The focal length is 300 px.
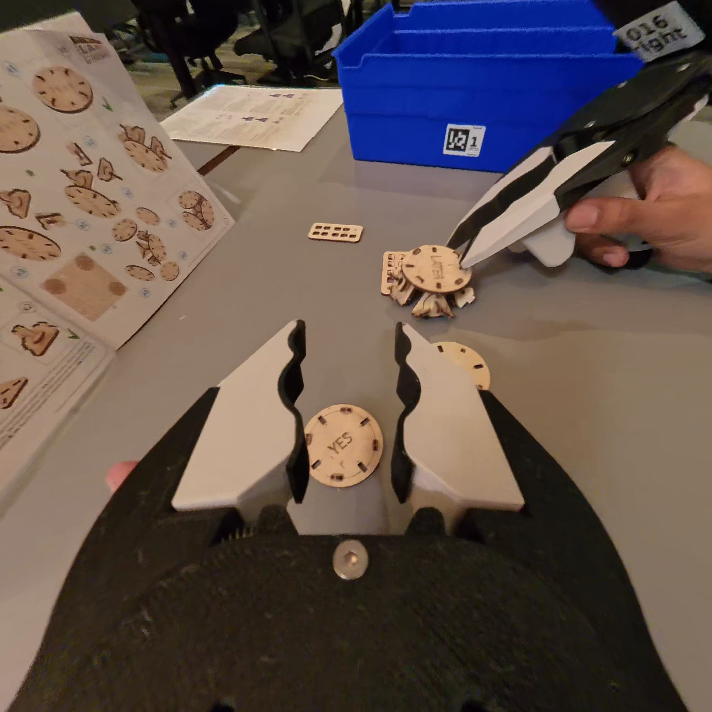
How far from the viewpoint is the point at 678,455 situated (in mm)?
175

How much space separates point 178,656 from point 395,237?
313 millimetres

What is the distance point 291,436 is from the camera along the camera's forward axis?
77 millimetres

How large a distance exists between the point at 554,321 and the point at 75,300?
1.191 feet

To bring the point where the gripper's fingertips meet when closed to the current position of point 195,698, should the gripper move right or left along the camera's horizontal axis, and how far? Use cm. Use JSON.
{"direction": "left", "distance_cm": 2.0}

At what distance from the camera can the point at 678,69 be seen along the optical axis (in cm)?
16.9

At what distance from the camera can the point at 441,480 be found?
67 millimetres

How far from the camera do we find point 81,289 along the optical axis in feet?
0.736

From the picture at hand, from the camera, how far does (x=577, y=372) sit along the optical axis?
0.209m

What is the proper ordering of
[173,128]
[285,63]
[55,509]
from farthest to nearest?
1. [285,63]
2. [173,128]
3. [55,509]

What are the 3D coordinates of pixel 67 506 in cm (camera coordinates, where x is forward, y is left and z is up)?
(18.5, 17.8, -9.3)

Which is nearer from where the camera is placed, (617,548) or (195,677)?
(195,677)

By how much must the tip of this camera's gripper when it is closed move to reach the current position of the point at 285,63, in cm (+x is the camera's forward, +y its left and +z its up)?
(156.8, 40.7, 167.0)

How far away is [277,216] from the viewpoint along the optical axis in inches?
13.24

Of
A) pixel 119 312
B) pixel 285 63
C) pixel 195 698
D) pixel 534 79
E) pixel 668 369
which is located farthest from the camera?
pixel 285 63

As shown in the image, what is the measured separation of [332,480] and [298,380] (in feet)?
0.340

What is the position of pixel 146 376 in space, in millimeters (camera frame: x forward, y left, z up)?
(233, 164, -16)

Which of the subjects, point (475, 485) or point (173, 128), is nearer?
point (475, 485)

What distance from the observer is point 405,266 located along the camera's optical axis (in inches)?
9.06

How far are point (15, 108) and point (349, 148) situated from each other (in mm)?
327

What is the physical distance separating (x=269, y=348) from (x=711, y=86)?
0.266 metres

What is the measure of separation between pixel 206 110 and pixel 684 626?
0.780 meters

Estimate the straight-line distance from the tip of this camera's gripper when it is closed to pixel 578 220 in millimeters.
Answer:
165

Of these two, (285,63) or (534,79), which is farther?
(285,63)

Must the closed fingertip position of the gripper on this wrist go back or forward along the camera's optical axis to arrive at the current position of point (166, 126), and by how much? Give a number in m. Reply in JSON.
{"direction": "forward", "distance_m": 0.332}

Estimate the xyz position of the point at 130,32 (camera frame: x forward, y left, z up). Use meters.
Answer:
(3.467, 2.619, 3.760)

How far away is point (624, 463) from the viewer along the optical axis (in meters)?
0.175
